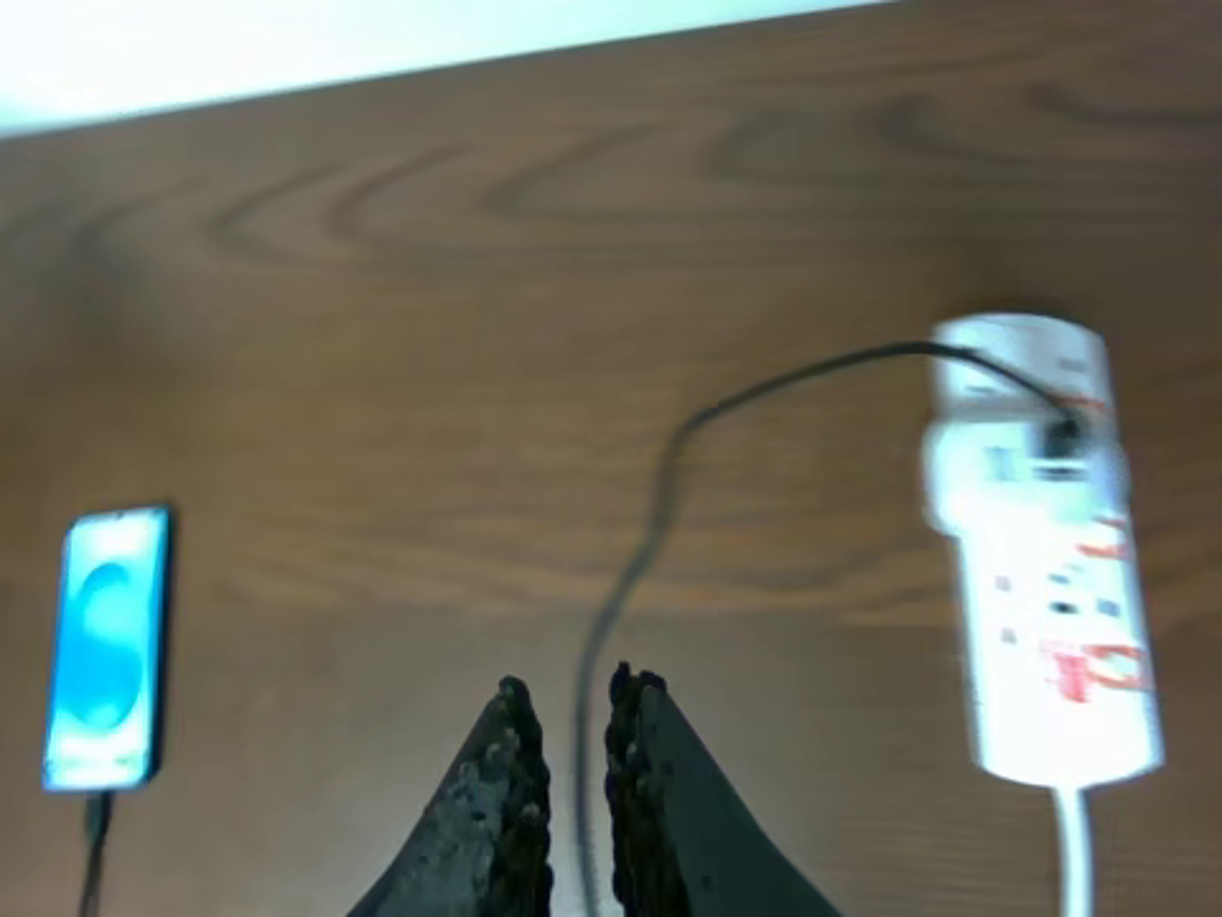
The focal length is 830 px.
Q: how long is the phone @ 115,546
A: 160mm
